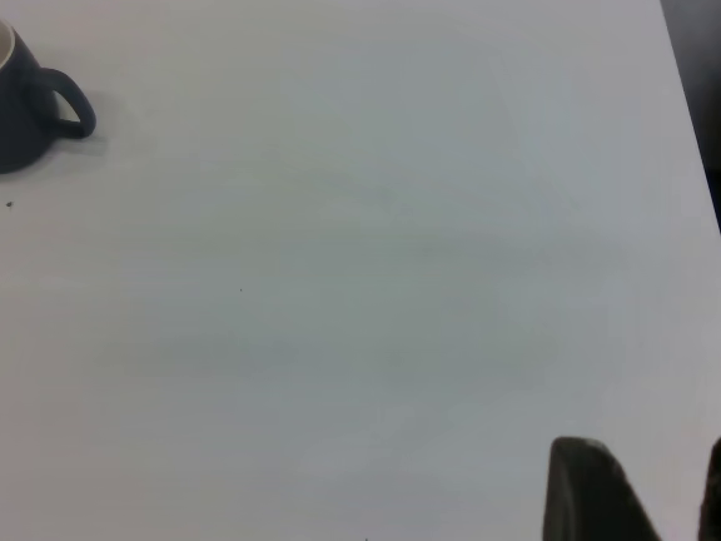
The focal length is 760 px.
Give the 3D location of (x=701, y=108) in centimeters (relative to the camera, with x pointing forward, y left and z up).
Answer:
(112.3, -49.4, 23.5)

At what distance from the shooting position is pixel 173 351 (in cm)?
50.8

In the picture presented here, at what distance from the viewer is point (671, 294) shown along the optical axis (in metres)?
0.537

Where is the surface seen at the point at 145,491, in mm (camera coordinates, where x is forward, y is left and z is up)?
(461, 130, -134)

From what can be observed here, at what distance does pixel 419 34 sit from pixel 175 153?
0.234 m

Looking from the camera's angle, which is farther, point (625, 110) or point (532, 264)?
point (625, 110)

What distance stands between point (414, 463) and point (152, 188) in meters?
0.282

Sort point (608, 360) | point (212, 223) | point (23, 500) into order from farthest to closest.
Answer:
1. point (212, 223)
2. point (608, 360)
3. point (23, 500)

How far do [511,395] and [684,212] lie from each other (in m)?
0.203

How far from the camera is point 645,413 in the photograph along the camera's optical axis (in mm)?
493

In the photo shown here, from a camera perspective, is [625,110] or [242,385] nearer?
[242,385]

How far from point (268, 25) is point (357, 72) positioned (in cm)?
9.3

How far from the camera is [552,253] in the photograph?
1.812 feet

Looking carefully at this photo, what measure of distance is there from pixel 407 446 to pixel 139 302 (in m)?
0.208

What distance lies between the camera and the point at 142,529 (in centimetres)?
45.0

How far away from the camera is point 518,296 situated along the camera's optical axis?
535 mm

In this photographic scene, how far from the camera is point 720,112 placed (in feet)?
3.693

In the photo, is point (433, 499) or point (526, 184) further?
point (526, 184)

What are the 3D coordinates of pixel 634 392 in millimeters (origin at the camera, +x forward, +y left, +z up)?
(500, -178, -80)

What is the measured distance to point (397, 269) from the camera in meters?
0.543

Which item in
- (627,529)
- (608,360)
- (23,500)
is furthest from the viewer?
(608,360)

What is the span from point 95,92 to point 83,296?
18.8 cm

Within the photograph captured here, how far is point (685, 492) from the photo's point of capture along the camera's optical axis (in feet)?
1.536
